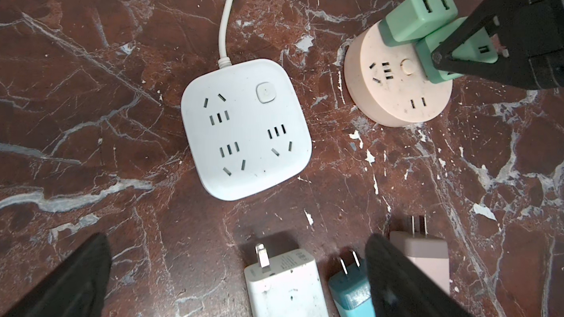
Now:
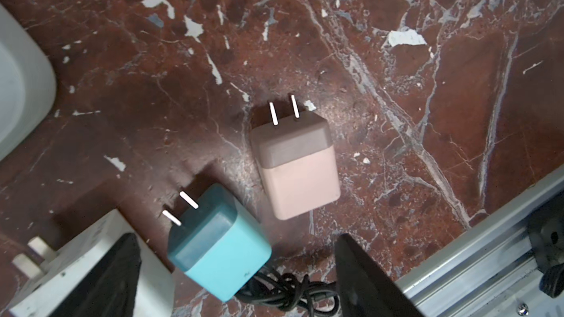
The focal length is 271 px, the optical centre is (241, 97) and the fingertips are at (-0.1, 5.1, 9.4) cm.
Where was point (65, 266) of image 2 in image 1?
[290, 267]
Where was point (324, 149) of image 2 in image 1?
[445, 259]
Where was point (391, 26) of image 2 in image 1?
[475, 200]
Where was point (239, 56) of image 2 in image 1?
[389, 182]
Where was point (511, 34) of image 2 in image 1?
[550, 237]
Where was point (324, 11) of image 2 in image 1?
[438, 176]
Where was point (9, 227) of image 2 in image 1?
[237, 232]
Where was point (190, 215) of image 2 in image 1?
[349, 273]
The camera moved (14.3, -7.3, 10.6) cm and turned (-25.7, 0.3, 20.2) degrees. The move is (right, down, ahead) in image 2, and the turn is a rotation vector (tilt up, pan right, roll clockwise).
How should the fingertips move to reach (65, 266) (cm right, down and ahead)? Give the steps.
In image 1: (290, 267)
Lens distortion: small
Corrected for the turn = (290, 267) rotated by (25.7, -0.3, -20.2) degrees = (311, 107)
Shift in x = 311 - 65 = 246 px
Pixels from centre = 311 - 241 = 70 px
Depth = (focal length × move right - pixels from centre × move ahead) / shift = (271 × 14.3 - 70 × 10.6) / 246 = (3875.3 - 742) / 246 = 3133.3 / 246 = 12.7 cm
Right of the camera ≈ -8.3 cm
Down from the camera ≈ 7.4 cm
Offset = (right, down, depth) - fingertips = (-8.3, 7.4, 12.7) - (-0.1, 5.1, 9.4) = (-8.2, 2.3, 3.3) cm
Would the fingertips close on that exact spot? no
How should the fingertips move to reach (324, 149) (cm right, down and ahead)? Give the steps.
In image 1: (445, 259)
Lens distortion: small
Corrected for the turn = (445, 259) rotated by (25.7, -0.3, -20.2) degrees = (444, 55)
Shift in x = 444 - 324 = 120 px
Pixels from centre = 444 - 241 = 203 px
Depth = (focal length × move right - pixels from centre × move ahead) / shift = (271 × 14.3 - 203 × 10.6) / 120 = (3875.3 - 2151.8) / 120 = 1723.5 / 120 = 14.4 cm
Right of the camera ≈ 4.5 cm
Down from the camera ≈ 2.6 cm
Offset = (right, down, depth) - fingertips = (4.5, 2.6, 14.4) - (-0.1, 5.1, 9.4) = (4.6, -2.5, 5.0) cm
Would the fingertips close on that exact spot? no
